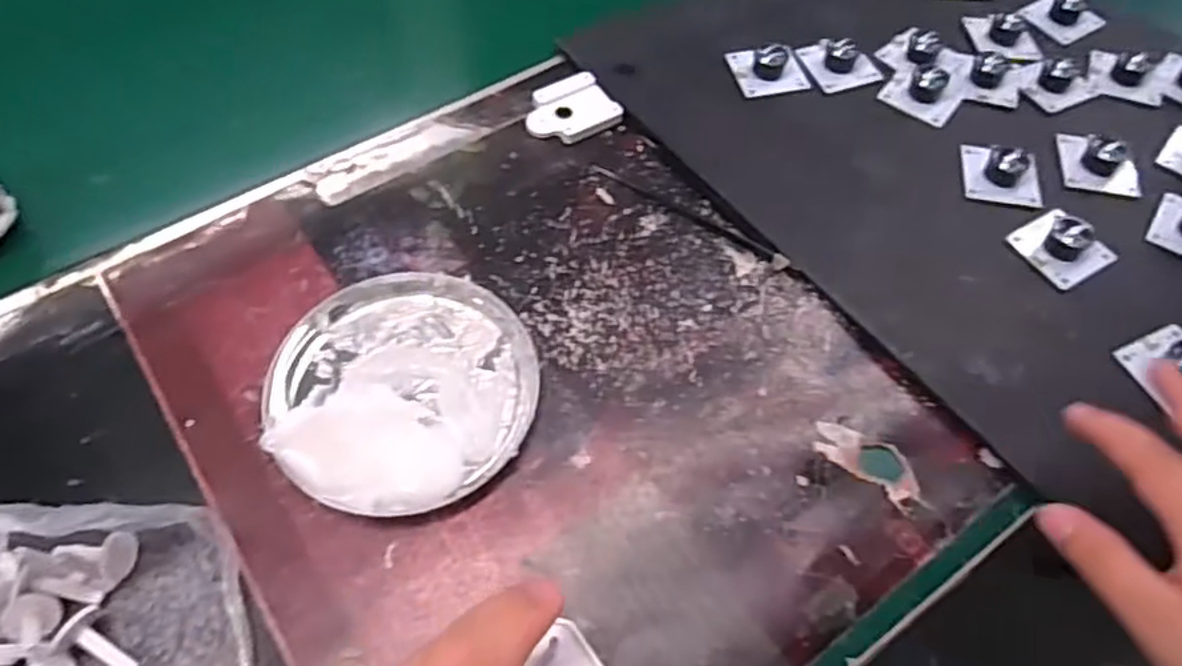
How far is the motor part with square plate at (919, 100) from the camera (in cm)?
49.0
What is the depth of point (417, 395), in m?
0.36
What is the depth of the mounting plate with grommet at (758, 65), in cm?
49.8
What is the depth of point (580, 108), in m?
0.48
